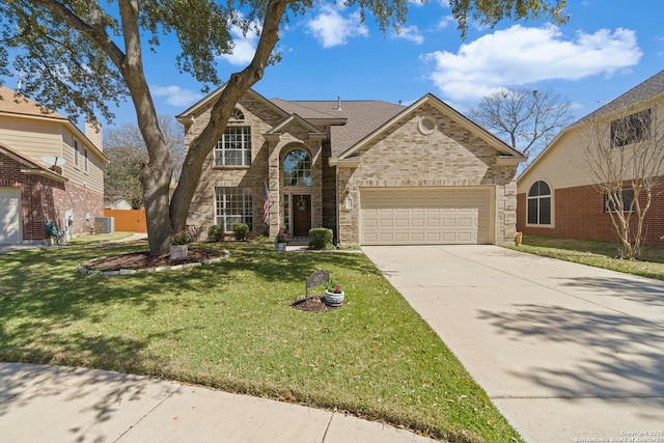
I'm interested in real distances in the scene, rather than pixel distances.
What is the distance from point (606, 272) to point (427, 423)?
27.1ft

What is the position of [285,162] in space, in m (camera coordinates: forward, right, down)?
(15.16, -2.35, -3.01)

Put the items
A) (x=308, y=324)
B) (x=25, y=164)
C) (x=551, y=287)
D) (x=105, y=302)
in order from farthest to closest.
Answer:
(x=25, y=164) > (x=551, y=287) > (x=105, y=302) > (x=308, y=324)

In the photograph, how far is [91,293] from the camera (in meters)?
5.58

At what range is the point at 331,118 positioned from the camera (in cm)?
1569

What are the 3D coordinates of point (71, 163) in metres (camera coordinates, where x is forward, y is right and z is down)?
(15.88, -13.89, -3.09)

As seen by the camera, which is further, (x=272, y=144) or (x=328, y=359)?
(x=272, y=144)

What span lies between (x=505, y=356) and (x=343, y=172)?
32.2ft

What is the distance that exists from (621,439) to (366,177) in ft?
35.3

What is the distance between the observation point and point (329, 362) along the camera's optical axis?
3.18 meters

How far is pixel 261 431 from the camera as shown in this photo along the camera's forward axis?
7.43 ft

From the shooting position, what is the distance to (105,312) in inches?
183

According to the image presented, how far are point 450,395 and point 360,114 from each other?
1664 centimetres

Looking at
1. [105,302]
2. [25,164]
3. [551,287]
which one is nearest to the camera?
[105,302]

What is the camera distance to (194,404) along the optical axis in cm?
259

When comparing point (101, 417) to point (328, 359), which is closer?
point (101, 417)

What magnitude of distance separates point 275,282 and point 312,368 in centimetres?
354

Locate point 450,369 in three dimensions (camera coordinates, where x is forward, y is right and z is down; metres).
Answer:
(3.05, 1.21, 1.52)

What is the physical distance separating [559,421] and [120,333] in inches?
190

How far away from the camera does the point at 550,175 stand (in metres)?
16.5

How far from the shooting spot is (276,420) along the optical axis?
2381 mm

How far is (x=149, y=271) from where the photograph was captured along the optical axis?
7.23m

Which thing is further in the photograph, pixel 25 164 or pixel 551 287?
pixel 25 164
